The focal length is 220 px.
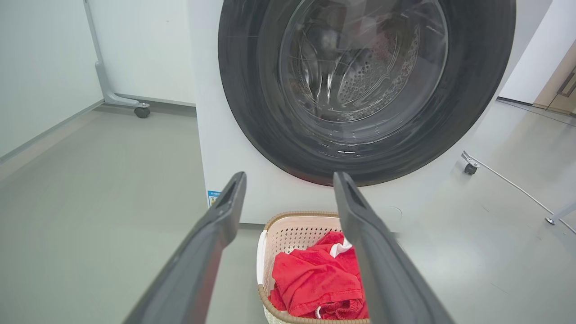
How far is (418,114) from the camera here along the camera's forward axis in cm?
43.8

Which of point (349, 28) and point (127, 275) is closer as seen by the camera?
point (349, 28)

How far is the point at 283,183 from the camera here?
533 mm

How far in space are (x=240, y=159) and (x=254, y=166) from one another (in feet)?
0.119

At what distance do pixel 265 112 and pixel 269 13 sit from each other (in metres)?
0.156

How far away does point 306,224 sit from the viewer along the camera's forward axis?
538mm

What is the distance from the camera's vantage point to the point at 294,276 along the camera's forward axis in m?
0.440

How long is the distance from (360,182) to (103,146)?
1.001 metres

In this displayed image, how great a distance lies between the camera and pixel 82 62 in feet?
2.449

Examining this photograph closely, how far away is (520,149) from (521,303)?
1.428 meters

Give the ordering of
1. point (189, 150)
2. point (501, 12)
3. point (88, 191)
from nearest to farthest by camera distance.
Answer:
point (501, 12) → point (88, 191) → point (189, 150)

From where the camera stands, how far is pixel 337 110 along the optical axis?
0.463 metres

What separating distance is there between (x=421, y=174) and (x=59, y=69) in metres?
1.143

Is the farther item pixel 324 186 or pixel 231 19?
pixel 324 186

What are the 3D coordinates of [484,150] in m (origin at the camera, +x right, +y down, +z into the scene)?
(1.245, -0.126, 1.346)

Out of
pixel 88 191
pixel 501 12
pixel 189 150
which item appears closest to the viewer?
pixel 501 12

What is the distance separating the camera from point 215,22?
335 mm

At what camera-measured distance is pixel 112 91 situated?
1109 mm

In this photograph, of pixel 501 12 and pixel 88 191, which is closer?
pixel 501 12

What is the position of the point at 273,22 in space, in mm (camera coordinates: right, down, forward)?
(-24, -231, 335)

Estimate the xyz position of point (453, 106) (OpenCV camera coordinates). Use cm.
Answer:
(31.2, -12.1, 40.5)

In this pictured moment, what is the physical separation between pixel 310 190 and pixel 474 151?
1337 millimetres

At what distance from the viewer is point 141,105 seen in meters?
1.123
